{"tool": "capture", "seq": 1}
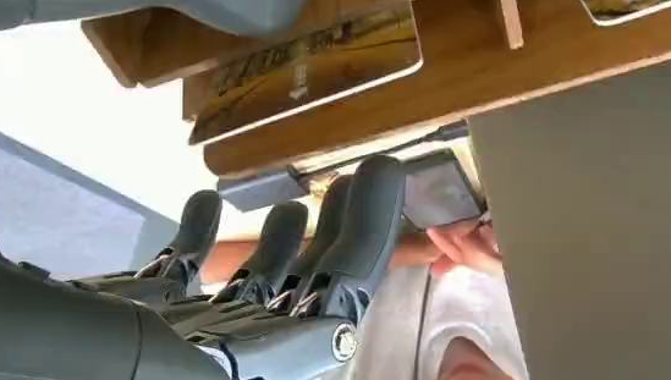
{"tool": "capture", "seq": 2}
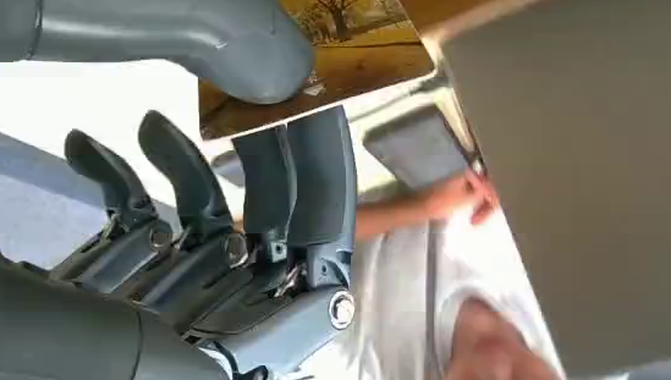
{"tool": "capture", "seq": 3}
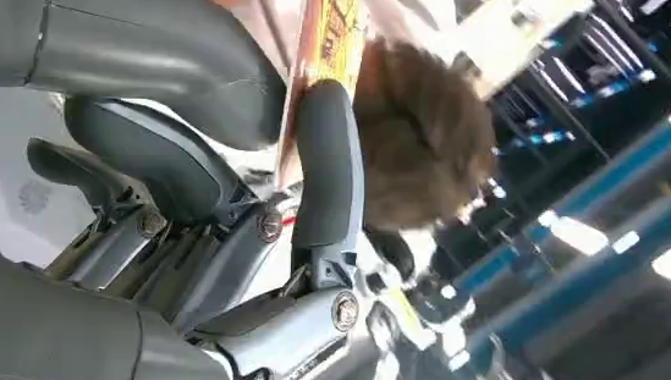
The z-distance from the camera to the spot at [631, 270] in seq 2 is 24.7 centimeters.
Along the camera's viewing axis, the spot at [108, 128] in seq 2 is 38.8 centimeters out.
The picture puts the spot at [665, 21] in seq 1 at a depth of 12.9 centimeters.
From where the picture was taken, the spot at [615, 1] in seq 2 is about 32.6 centimeters away.
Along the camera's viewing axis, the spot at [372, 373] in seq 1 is 57.3 centimeters out.
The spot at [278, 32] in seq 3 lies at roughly 70.0 centimeters from the camera.
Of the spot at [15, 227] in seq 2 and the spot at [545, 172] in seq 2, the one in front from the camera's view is the spot at [545, 172] in seq 2.
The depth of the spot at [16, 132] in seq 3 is 141.3 centimeters.
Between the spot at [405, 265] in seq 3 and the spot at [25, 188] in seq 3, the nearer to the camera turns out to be the spot at [25, 188] in seq 3.
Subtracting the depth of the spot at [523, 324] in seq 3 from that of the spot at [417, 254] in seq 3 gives -176.9 centimeters.
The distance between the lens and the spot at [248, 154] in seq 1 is 15.1 centimeters.
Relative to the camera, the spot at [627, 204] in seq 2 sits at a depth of 26.3 centimeters.
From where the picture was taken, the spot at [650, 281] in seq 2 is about 24.1 centimeters away.
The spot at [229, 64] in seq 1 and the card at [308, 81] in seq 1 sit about 3.4 centimeters from each other.
